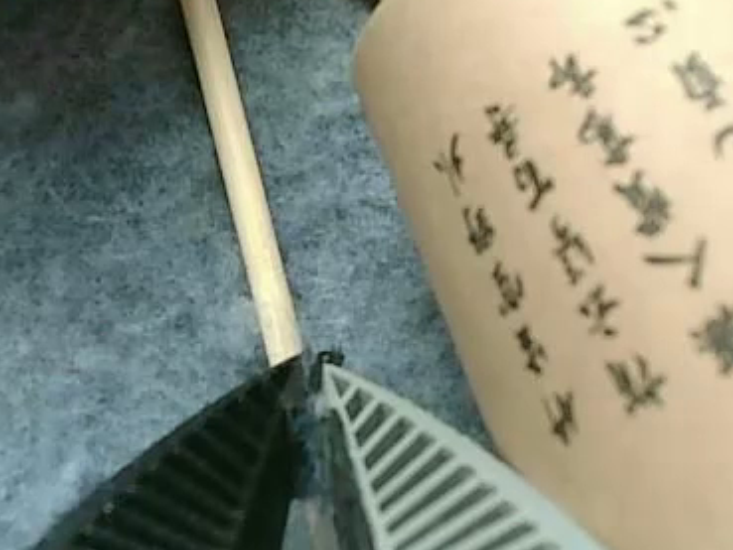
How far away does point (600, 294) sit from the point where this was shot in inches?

3.2 inches

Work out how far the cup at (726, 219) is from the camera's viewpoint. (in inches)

3.0 inches

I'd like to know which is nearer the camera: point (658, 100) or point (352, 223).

Point (658, 100)

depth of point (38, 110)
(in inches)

5.7 inches

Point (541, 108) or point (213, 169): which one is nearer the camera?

Point (541, 108)

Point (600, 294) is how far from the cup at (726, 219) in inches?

0.5 inches

